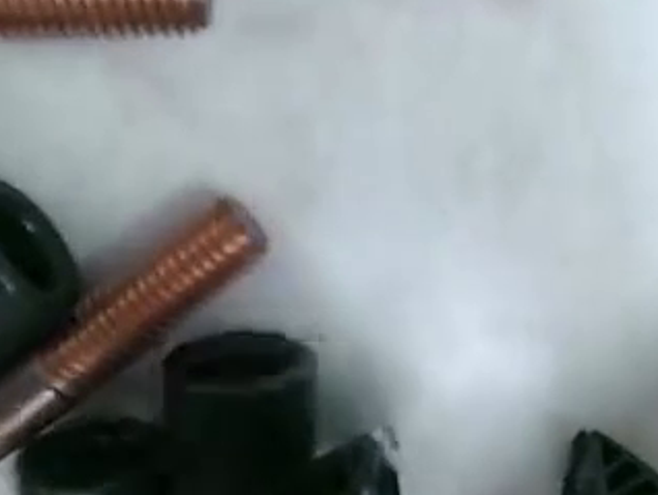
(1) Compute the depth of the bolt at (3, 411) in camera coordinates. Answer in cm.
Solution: 10.8 cm
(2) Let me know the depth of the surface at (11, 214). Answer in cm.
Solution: 10.7 cm
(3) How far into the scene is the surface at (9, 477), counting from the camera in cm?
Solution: 12.2 cm
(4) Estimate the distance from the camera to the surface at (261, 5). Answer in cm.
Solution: 10.5 cm
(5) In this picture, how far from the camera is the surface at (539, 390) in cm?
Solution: 11.3 cm
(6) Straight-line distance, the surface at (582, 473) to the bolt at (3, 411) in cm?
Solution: 6.8 cm
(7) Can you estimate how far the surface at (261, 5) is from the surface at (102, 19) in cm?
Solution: 1.7 cm
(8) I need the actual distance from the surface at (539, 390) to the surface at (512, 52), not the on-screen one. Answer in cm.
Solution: 4.1 cm
